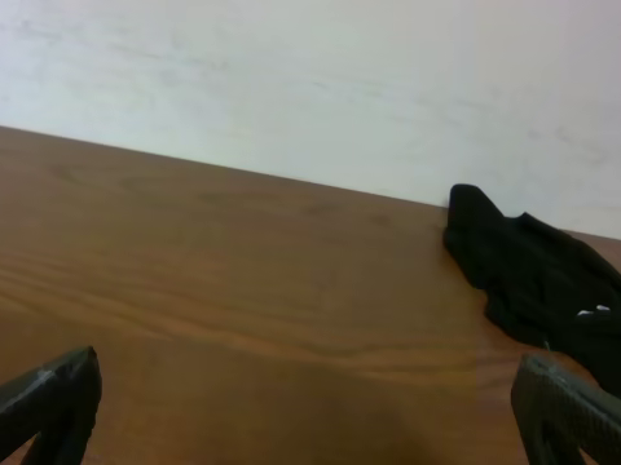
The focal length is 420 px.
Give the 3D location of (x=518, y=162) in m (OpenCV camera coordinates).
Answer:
(0.290, -0.099, 0.586)

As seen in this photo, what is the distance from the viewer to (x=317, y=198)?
0.584 m

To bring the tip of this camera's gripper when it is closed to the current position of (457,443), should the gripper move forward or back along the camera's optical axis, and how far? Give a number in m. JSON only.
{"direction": "forward", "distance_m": 0.191}

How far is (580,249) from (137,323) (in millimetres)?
513

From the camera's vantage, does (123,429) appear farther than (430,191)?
No

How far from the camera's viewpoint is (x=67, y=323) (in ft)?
1.048

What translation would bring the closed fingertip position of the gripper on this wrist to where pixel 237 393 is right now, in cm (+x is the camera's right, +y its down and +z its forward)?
(-5.0, 7.8, 19.7)

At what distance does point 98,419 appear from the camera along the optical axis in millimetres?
259

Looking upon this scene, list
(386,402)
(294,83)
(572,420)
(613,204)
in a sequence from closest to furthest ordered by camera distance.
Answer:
(572,420)
(386,402)
(294,83)
(613,204)

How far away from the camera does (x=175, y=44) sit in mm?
546

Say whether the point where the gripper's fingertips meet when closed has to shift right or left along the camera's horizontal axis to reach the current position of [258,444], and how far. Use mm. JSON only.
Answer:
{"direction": "left", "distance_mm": 32}

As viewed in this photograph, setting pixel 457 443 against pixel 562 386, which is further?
pixel 457 443

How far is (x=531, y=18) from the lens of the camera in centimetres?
50.0

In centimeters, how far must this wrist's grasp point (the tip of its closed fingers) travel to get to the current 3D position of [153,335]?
26.4

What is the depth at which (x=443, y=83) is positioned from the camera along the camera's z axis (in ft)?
1.782

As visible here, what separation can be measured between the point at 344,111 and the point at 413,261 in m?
0.228

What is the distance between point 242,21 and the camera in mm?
526

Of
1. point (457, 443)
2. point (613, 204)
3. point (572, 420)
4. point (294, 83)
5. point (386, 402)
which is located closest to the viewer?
point (572, 420)

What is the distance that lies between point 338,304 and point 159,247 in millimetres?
189

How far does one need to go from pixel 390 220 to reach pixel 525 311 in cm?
21.2

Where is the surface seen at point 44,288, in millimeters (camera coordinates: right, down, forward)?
(-223, 47, 348)

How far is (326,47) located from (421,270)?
30.4 centimetres

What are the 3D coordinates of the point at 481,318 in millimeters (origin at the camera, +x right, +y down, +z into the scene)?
(168, 84, 412)

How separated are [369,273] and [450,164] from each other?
24.5 centimetres

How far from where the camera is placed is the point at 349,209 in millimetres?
568

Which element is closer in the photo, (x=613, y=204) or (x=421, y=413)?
(x=421, y=413)

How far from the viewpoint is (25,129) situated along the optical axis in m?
0.621
